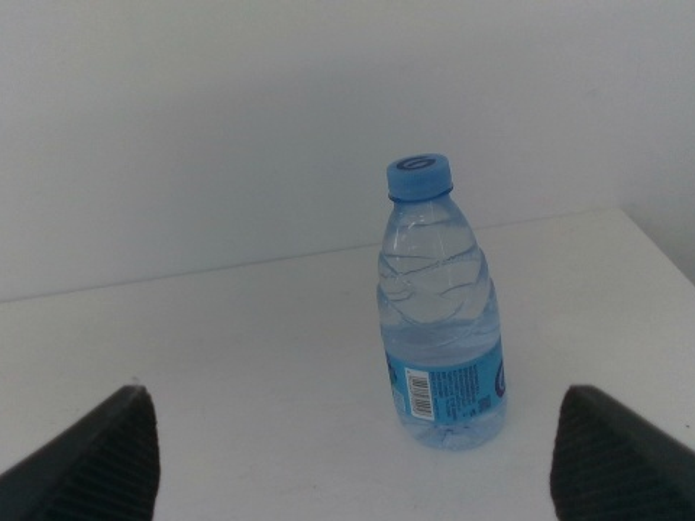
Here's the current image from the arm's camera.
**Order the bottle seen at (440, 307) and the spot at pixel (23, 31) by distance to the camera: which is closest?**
the bottle seen at (440, 307)

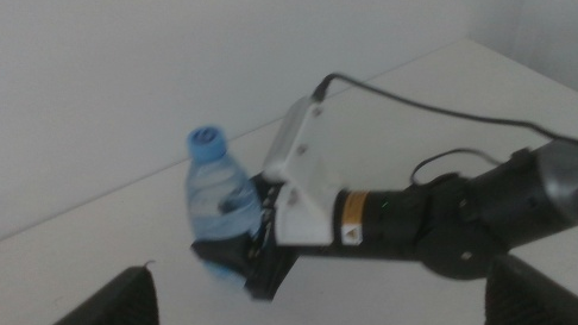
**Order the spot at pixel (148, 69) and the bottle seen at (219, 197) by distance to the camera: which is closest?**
the bottle seen at (219, 197)

